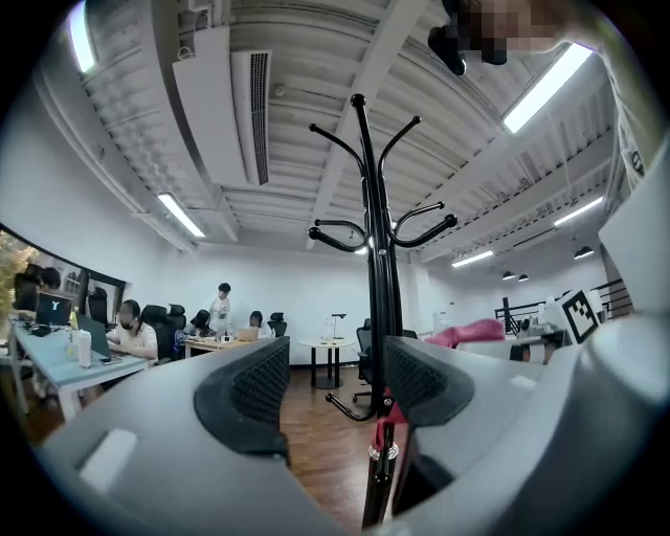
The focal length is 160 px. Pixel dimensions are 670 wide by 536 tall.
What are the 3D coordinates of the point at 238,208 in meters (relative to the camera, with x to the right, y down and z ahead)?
(-1.818, -1.013, 2.548)

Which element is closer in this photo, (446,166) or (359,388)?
(446,166)

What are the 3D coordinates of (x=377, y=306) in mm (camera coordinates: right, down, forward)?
(68, 71, 257)

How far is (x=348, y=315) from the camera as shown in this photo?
3.33 metres

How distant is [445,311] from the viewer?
388.6 cm

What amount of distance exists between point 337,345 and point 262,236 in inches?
109.71

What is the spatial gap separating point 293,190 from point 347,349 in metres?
3.19

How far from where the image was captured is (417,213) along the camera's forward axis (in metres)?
0.33

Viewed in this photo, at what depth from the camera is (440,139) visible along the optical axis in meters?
1.29

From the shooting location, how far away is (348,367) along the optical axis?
9.537 ft

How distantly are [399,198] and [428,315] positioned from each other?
3.13 metres

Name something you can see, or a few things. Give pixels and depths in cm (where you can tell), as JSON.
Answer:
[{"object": "pole", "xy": [378, 313], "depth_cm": 25.0}, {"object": "cloth", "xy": [467, 333]}]

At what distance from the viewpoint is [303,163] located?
175.8 cm

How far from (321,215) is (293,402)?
2.70 m

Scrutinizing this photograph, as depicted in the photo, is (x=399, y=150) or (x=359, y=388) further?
(x=359, y=388)

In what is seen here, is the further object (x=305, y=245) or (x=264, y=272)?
(x=305, y=245)

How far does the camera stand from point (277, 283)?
10.436 ft

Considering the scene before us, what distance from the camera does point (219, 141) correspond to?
1062 mm
